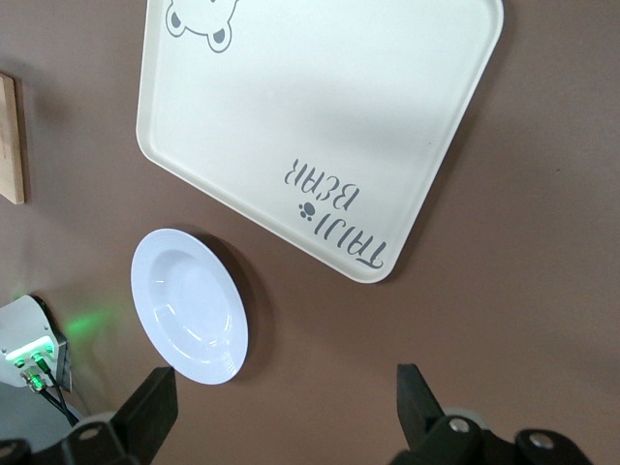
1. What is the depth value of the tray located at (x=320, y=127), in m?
0.364 m
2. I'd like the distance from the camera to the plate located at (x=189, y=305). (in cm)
52.0 cm
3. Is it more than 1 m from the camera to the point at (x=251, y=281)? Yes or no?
no
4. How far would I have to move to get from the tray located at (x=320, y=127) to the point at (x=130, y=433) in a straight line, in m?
0.307 m
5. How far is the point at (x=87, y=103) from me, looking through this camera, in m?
0.552 m
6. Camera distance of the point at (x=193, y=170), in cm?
46.8 cm
